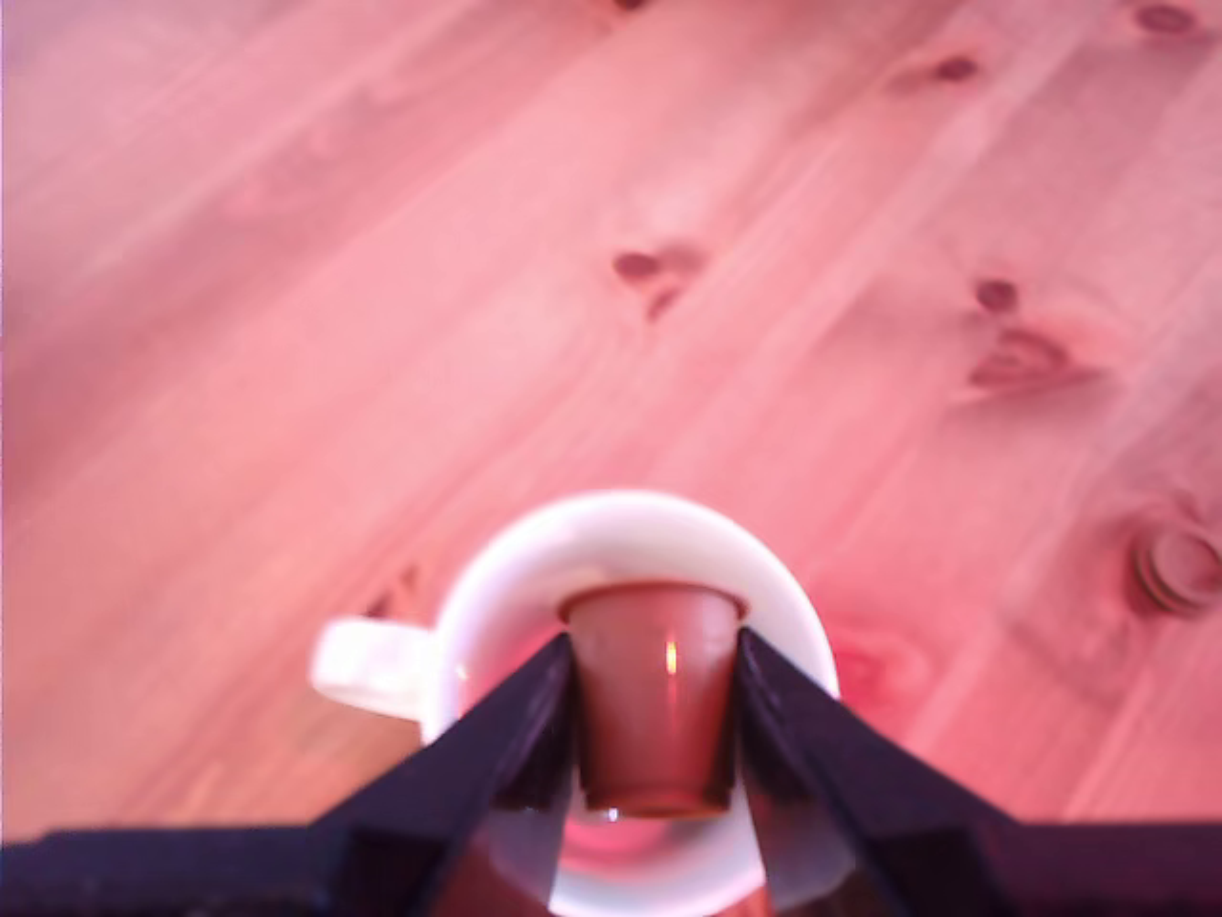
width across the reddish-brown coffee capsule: 2.1 centimetres.
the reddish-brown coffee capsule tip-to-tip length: 2.9 centimetres.
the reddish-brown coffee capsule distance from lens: 11.0 centimetres.
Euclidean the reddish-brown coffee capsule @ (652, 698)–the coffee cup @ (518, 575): 7.5 centimetres.
